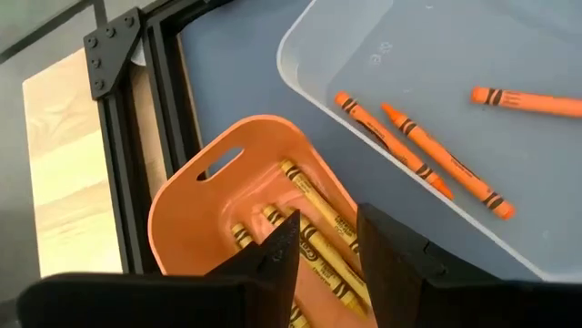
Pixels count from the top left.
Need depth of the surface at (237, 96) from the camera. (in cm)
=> 22.2 cm
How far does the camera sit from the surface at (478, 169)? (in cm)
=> 16.8 cm
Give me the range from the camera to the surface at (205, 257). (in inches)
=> 7.4 in
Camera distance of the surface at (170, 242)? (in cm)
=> 17.1 cm
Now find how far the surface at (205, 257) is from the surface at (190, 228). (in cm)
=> 2.1 cm
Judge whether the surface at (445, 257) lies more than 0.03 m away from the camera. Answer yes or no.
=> yes
